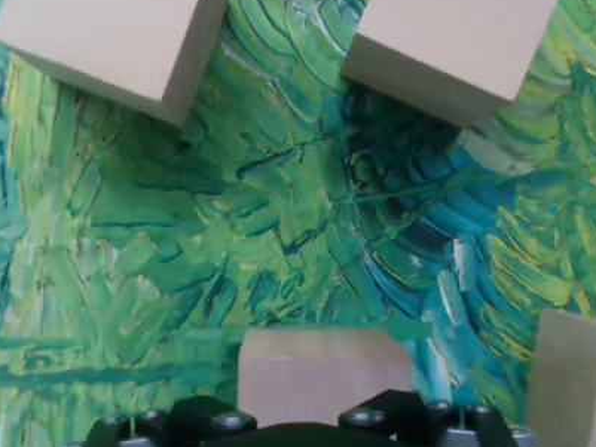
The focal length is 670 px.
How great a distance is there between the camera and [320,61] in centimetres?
28.7

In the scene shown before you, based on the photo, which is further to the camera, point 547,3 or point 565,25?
point 565,25

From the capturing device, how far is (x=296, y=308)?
286 mm

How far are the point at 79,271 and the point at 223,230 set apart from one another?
2.44 inches

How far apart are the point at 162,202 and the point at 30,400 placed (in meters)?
0.098

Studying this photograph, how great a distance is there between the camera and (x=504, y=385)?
0.947 feet

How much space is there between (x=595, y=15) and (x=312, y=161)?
140 mm

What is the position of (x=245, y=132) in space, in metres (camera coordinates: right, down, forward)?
(-0.022, -0.039, 0.287)

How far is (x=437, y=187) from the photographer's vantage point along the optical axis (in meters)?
0.288

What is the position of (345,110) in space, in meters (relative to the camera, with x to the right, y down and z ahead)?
(0.020, -0.049, 0.288)

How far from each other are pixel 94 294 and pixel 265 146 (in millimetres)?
95

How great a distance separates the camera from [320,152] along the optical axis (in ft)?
0.942

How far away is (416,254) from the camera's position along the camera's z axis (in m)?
0.288

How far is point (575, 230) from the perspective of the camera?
29.1 centimetres

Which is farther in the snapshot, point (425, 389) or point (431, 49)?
point (425, 389)

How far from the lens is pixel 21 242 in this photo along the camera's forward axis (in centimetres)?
28.1

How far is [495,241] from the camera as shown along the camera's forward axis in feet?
0.948

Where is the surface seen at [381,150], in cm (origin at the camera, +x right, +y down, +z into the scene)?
(3.6, -3.1, 28.8)

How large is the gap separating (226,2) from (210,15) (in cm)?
2.8

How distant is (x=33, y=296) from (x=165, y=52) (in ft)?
0.401
